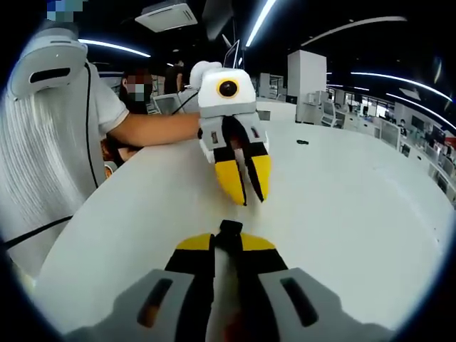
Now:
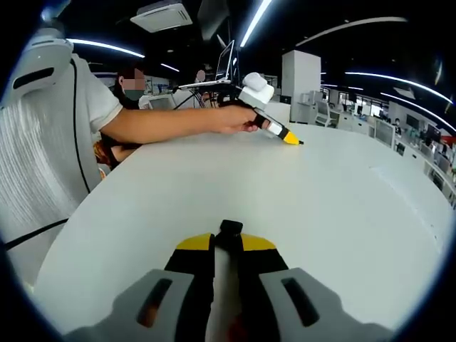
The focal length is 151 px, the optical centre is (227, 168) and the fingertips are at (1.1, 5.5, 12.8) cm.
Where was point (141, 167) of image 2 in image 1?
[146, 167]
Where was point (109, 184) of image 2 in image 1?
[113, 185]
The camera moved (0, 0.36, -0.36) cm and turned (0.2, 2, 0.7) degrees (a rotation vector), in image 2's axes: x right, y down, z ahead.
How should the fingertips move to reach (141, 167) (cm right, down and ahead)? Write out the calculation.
Match in image 1: (146, 167)
Lens distortion: too large to triangulate
Depth by eye: about 25.9 cm
Right of the camera: about -16.9 cm
Down from the camera: about -0.3 cm
From the fingertips = (right, down, depth) - fingertips = (-16.9, -0.3, 25.9) - (1.1, 5.5, 12.8) = (-18.0, -5.8, 13.1) cm
Would the fingertips close on that exact spot? no
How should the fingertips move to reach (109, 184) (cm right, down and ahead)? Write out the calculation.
Match in image 1: (113, 185)
Lens distortion: too large to triangulate
Depth by eye: about 20.3 cm
Right of the camera: about -20.9 cm
Down from the camera: about 2.9 cm
From the fingertips = (right, down, depth) - fingertips = (-20.9, 2.9, 20.3) - (1.1, 5.5, 12.8) = (-22.0, -2.6, 7.5) cm
Would the fingertips close on that exact spot? no
